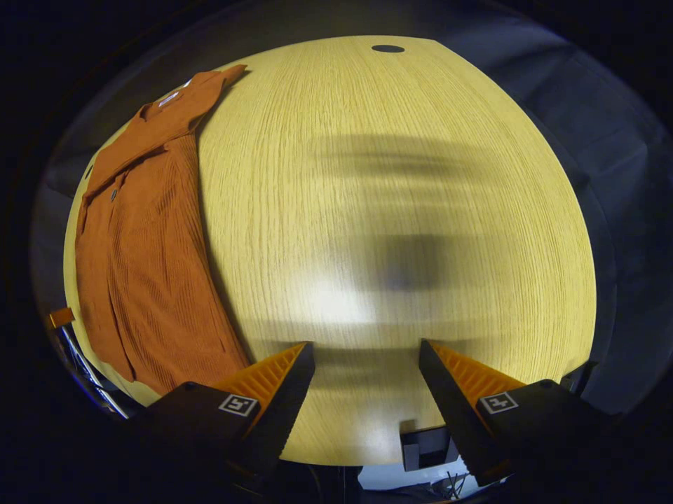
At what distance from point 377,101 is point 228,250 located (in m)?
0.212

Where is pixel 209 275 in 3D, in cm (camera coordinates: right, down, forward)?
(-9.9, 1.9, 15.3)

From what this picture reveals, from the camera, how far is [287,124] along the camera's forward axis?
184mm

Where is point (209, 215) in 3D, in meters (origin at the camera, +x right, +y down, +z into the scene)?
(-0.113, -0.036, 0.175)

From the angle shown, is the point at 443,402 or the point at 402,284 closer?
the point at 443,402

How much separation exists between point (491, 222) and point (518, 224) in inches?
1.14

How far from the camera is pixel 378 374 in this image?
133 millimetres

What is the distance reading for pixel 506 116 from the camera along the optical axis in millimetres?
157

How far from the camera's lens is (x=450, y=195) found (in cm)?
14.9

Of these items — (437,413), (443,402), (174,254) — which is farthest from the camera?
(174,254)

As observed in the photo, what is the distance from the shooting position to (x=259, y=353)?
0.148 metres

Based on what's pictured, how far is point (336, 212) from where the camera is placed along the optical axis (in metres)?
0.159

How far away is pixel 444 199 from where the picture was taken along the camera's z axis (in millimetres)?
149

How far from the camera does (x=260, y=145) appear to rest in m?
0.183

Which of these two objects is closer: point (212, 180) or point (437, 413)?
point (437, 413)

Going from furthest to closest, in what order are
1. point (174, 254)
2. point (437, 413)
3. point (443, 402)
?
point (174, 254) > point (437, 413) > point (443, 402)

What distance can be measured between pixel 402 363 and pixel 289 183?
0.572 feet

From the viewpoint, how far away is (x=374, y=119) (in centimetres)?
17.3

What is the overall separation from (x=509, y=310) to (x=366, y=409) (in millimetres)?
139

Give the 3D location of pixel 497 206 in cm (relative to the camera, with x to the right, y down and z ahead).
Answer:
(12.6, -4.3, 14.2)

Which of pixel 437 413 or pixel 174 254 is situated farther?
pixel 174 254

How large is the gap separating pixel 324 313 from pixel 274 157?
151 millimetres

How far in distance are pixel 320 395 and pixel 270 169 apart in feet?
0.685
